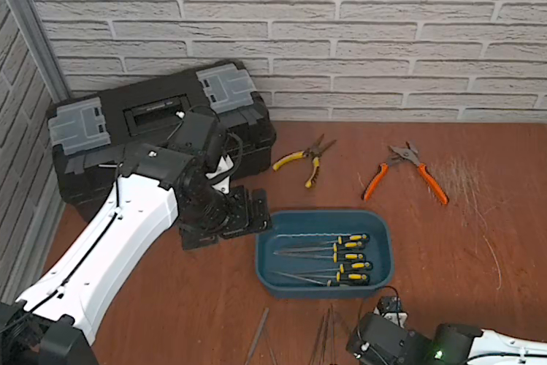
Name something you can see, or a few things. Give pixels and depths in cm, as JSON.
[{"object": "orange handled pliers", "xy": [398, 156], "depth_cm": 116.3}, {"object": "yellow handled pliers", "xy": [315, 150], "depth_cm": 117.3}]
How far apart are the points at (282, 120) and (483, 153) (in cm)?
46.9
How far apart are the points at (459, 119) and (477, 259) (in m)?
0.396
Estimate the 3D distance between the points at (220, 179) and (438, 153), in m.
0.615
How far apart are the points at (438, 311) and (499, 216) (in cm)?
26.1
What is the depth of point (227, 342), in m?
0.909
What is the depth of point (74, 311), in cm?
44.9
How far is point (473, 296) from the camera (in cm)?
96.4
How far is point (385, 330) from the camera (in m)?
0.652
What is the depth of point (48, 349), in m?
0.425
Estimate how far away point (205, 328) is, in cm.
92.0
